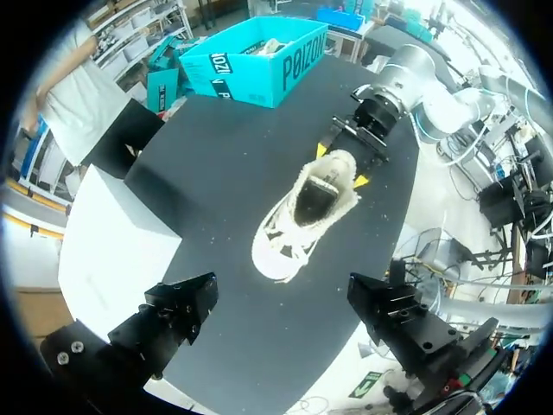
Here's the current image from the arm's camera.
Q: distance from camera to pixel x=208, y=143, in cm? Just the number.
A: 38.2
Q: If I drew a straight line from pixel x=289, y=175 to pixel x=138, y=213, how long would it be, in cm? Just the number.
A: 30.0
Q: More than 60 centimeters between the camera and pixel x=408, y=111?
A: no
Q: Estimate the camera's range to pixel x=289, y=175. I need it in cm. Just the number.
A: 35.8
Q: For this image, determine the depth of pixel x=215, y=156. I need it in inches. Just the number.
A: 14.7
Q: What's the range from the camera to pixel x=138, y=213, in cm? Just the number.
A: 24.7
